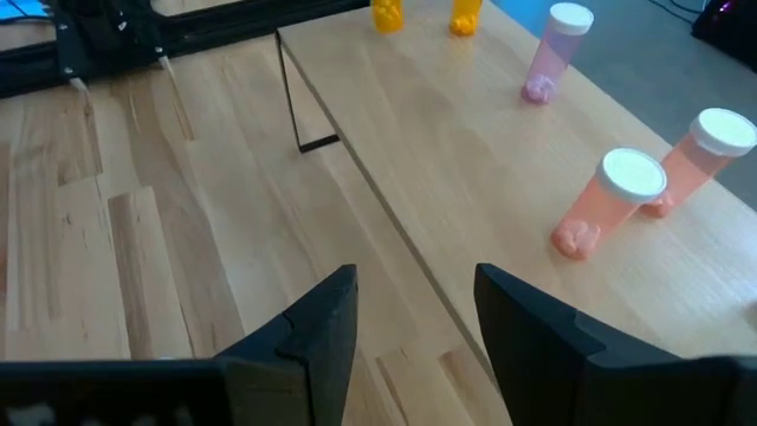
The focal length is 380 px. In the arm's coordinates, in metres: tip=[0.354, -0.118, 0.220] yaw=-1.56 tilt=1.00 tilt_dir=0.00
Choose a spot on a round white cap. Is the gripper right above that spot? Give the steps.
Round white cap: at (724, 131)
Spot straight below the gripper: (394, 417)
Error right in the picture ≈ 0.149 m
Error up in the picture ≈ 0.086 m
Picture right, in the arm's axes = (cos(yaw), sin(yaw)) = (cos(-1.56), sin(-1.56)) = (0.011, -1.000)
Picture up, in the arm's axes = (-sin(yaw), cos(yaw)) = (1.000, 0.011)
Move = error right * picture right + error up * picture up = 0.149 * (0.011, -1.000) + 0.086 * (1.000, 0.011) = (0.088, -0.148) m
New position = tip + move = (0.354, -0.118) + (0.088, -0.148) = (0.442, -0.266) m
Distance to move = sqrt(0.088^2 + (-0.148)^2) = 0.172 m
Lined up (within 0.02 m)? 0.172 >= 0.02, so no
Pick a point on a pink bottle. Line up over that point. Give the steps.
Pink bottle: at (571, 18)
Spot straight below the gripper: (394, 417)
Error right in the picture ≈ 0.103 m
Error up in the picture ≈ 0.181 m
Picture right, in the arm's axes = (cos(yaw), sin(yaw)) = (cos(-1.56), sin(-1.56)) = (0.011, -1.000)
Picture up, in the arm's axes = (-sin(yaw), cos(yaw)) = (1.000, 0.011)
Move = error right * picture right + error up * picture up = 0.103 * (0.011, -1.000) + 0.181 * (1.000, 0.011) = (0.182, -0.101) m
New position = tip + move = (0.354, -0.118) + (0.182, -0.101) = (0.536, -0.219) m
Distance to move = sqrt(0.182^2 + (-0.101)^2) = 0.208 m
Lined up before moving (within 0.02 m)? 0.208 >= 0.02, so no
